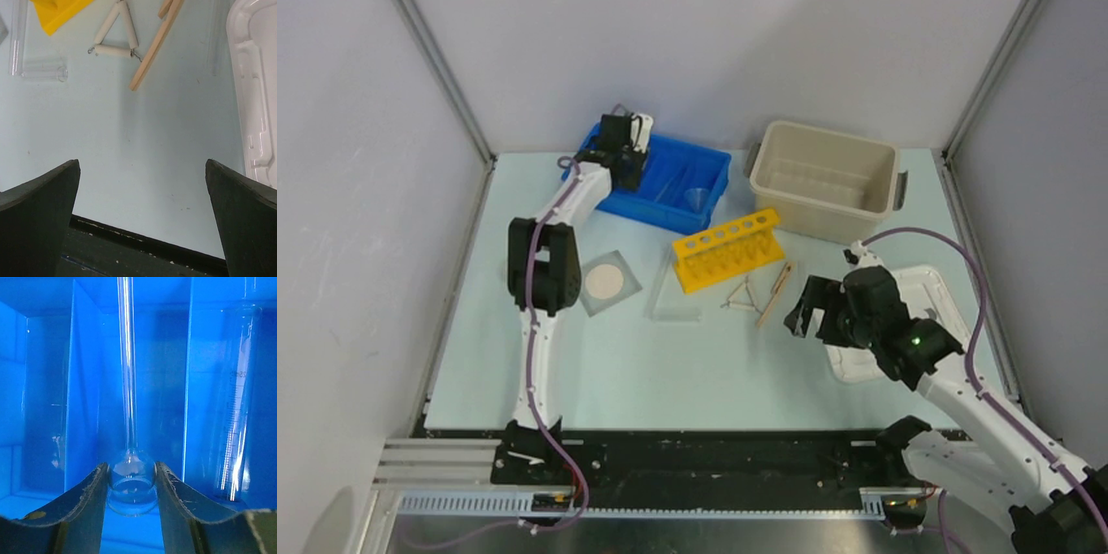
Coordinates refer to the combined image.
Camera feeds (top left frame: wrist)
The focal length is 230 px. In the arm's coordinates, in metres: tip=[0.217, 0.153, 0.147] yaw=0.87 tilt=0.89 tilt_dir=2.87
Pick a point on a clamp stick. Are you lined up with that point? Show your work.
Clamp stick: pixel (155, 46)
Going straight down, the gripper lands at: (194, 143)
Error right in the picture ≈ -0.042 m
Error up in the picture ≈ 0.112 m
Picture right, in the arm's axes = (cos(yaw), sin(yaw)) = (cos(0.87), sin(0.87)) = (0.645, 0.764)
Picture up, in the arm's axes = (-sin(yaw), cos(yaw)) = (-0.764, 0.645)
Move = error right × picture right + error up × picture up = -0.042 × (0.645, 0.764) + 0.112 × (-0.764, 0.645) = (-0.113, 0.040) m
Goal = tip + move = (0.217, 0.153) + (-0.113, 0.040) = (0.104, 0.193) m
Length of the move = √((-0.113)² + 0.040²) = 0.120 m
Lined up (within 0.02 m)? 0.120 ≥ 0.02, so no
